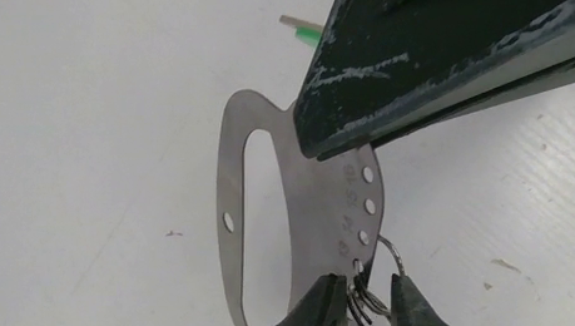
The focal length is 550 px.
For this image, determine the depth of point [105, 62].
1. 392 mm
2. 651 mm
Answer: 1. 392 mm
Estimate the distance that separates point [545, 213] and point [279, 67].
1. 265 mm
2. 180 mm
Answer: 2. 180 mm
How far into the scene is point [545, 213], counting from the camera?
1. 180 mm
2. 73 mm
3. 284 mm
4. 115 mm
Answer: 3. 284 mm
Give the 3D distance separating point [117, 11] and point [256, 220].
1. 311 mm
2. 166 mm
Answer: 2. 166 mm
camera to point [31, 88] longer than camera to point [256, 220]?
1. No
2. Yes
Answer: 2. Yes
